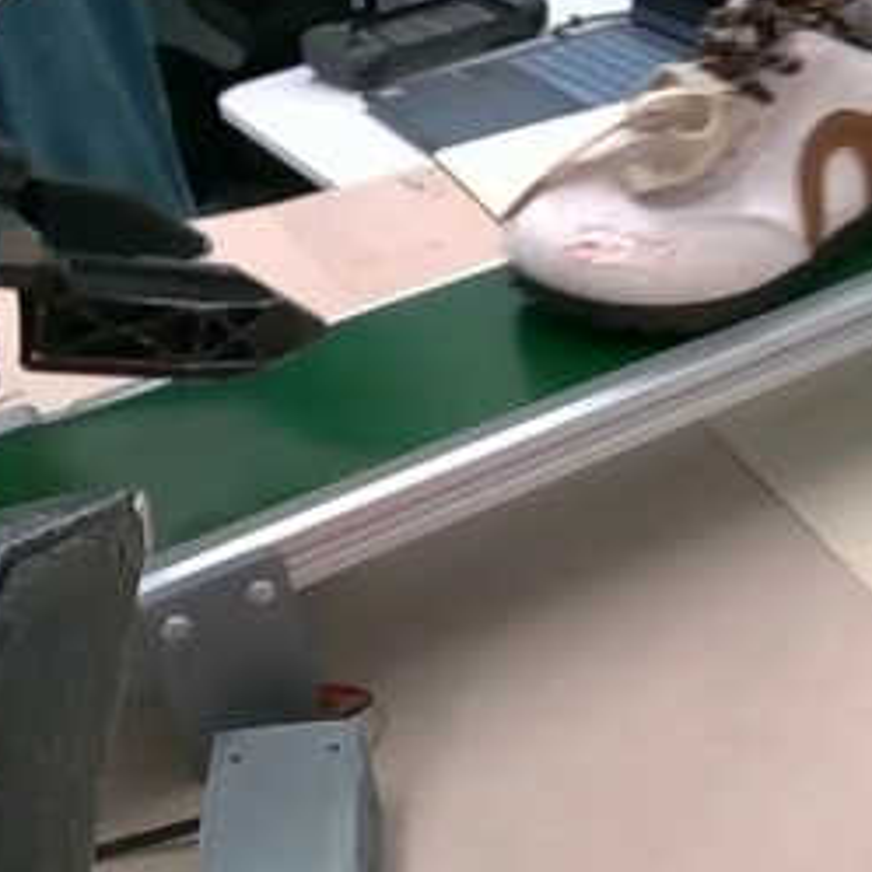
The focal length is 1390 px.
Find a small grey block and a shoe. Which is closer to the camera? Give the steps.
Small grey block: pixel (288, 817), depth ~ 31.9 cm
Shoe: pixel (772, 152), depth ~ 40.8 cm
Depths: 31.9 < 40.8
Closer to the camera: small grey block
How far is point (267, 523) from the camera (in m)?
0.36
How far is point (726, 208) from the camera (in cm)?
40.2
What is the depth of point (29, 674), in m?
0.08
